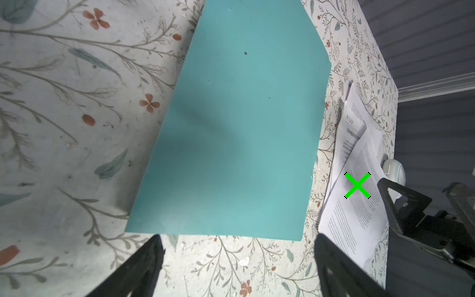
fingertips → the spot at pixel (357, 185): 41.2 centimeters
